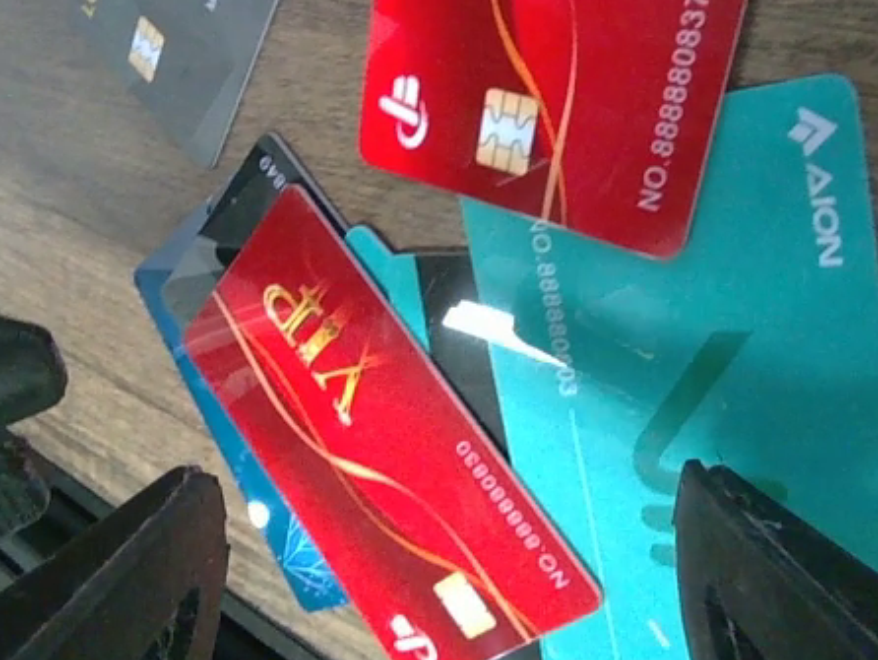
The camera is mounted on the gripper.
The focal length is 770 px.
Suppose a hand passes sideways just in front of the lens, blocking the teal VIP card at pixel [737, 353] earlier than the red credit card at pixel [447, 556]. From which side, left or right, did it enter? Right
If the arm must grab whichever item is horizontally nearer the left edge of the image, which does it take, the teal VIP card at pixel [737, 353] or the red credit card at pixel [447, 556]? The red credit card
